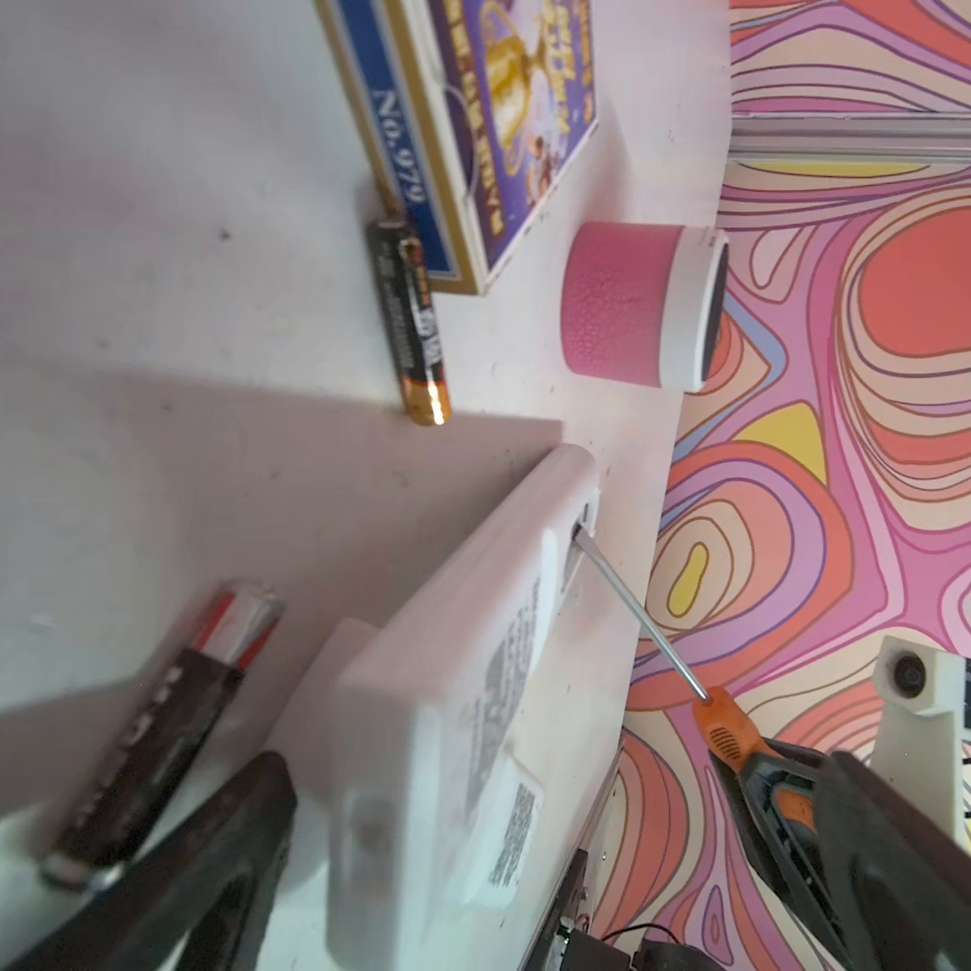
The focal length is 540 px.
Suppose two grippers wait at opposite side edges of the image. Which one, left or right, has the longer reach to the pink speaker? left
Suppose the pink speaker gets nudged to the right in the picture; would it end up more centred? no
